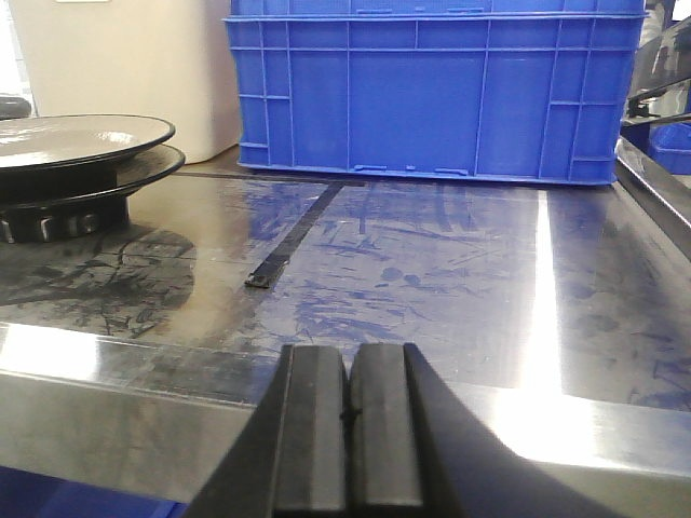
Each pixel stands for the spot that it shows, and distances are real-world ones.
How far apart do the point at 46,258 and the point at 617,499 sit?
0.364 m

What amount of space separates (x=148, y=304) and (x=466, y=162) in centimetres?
36.9

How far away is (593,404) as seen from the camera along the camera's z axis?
20.6 centimetres

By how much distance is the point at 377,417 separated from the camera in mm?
90

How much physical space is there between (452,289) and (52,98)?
573 millimetres

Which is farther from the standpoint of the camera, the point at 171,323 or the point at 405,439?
the point at 171,323

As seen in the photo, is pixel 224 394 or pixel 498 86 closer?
pixel 224 394

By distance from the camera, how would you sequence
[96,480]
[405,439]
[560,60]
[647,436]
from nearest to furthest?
[405,439], [647,436], [96,480], [560,60]

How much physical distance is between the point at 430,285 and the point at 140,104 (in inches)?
17.92

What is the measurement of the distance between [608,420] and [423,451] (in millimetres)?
148

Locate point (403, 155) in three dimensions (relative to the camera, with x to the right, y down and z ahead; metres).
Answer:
(0.060, -0.094, 0.574)

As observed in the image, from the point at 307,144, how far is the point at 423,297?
1.053 ft

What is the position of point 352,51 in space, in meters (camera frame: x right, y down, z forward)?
(0.005, -0.196, 0.547)

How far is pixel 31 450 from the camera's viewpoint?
0.757 feet

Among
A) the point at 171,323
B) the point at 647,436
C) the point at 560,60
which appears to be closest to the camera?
the point at 647,436

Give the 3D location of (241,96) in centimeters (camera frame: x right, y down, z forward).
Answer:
(-11.8, -16.3, 59.5)

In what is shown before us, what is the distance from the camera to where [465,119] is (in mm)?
547

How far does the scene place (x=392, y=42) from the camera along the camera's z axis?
21.11 inches

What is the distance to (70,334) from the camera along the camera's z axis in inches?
9.78

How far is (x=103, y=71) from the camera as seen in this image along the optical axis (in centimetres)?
62.1

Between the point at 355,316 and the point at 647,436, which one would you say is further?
the point at 355,316

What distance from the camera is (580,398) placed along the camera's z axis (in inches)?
8.25

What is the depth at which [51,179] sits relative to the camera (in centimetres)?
37.4
